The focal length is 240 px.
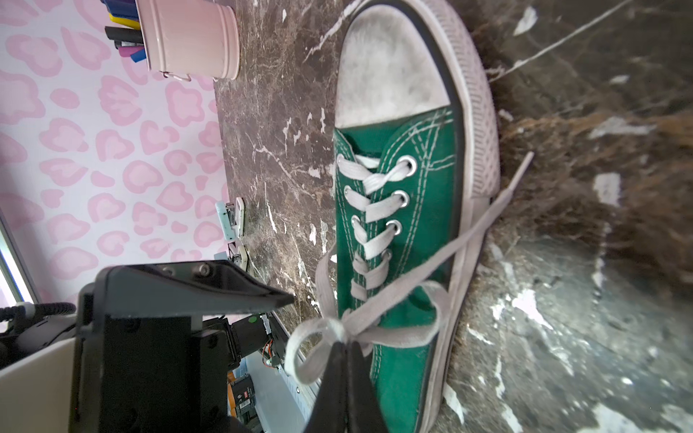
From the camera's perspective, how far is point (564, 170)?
0.317ft

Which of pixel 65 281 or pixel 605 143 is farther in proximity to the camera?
pixel 65 281

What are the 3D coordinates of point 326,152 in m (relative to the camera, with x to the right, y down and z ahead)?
(-0.018, -0.057, 0.229)

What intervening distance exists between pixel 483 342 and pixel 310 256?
199mm

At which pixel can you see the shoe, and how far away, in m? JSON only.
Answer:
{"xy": [416, 209], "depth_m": 0.122}

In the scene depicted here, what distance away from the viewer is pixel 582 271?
0.321ft

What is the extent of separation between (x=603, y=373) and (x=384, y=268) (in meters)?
0.096

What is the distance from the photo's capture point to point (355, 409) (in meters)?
0.063

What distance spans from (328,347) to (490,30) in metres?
0.151

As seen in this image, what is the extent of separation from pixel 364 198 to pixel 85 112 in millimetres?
662

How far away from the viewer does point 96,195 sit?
0.526 meters

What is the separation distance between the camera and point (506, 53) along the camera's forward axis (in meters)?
0.105

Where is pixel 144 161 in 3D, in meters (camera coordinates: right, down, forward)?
(-0.463, -0.122, 0.558)

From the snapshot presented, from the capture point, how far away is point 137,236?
58.5cm

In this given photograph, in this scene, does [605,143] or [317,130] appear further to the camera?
[317,130]

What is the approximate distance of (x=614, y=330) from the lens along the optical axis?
0.306 ft

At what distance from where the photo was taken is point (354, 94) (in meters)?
0.124

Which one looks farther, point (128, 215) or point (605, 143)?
point (128, 215)
